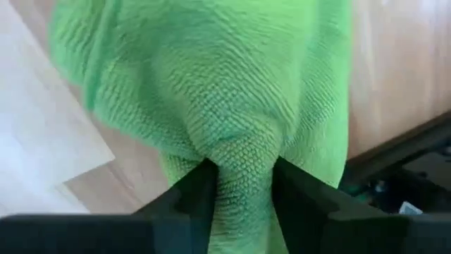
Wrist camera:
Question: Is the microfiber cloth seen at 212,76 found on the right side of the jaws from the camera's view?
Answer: no

